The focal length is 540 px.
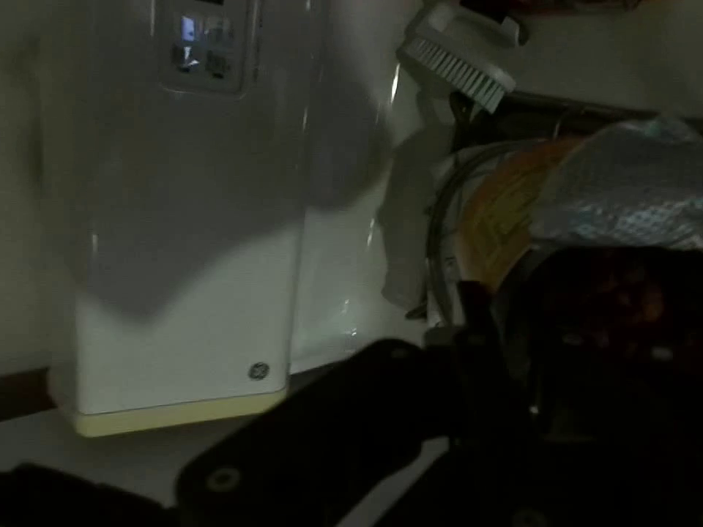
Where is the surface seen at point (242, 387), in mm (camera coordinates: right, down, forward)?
(-90, 104, 457)

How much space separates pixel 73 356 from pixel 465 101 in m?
0.343

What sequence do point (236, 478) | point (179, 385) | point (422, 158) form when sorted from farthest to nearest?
point (422, 158), point (179, 385), point (236, 478)

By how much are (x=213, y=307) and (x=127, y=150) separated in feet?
0.425

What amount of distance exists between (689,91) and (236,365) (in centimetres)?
38.2

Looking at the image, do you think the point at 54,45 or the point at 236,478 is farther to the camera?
the point at 54,45

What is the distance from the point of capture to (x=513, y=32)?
39.0 centimetres

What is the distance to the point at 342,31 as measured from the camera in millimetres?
452

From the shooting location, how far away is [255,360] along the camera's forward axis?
0.455 meters

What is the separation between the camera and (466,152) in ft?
1.308

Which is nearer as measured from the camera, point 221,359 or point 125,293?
point 125,293

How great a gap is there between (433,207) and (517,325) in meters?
0.269

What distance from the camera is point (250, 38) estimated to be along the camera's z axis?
36.2 cm

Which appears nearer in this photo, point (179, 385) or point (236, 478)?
point (236, 478)

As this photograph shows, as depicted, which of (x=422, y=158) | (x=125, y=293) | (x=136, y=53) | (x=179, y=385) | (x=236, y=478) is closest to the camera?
(x=236, y=478)

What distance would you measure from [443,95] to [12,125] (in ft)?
1.162

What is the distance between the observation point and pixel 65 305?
0.395 m

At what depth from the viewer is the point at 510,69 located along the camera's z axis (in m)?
0.413

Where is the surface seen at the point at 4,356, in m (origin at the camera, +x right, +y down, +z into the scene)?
(-0.321, 0.087, 0.529)

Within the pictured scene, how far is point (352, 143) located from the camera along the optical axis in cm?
50.0

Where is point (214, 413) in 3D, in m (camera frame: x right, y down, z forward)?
(-0.112, 0.123, 0.452)

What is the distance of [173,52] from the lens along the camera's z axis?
347 mm

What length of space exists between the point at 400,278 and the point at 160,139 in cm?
25.3
